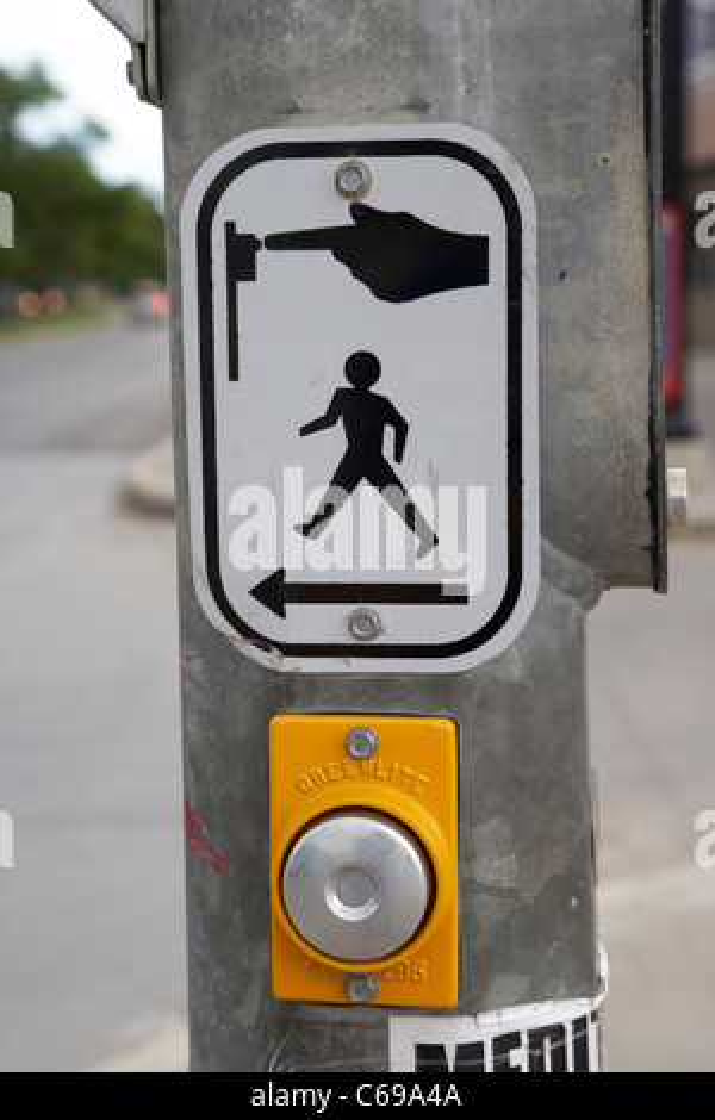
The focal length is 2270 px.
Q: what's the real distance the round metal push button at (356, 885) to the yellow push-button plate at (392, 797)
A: 4 cm
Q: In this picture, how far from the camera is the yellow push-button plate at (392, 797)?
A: 87 cm
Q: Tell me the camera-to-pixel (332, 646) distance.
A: 88 cm
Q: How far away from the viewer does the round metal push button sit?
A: 86 cm
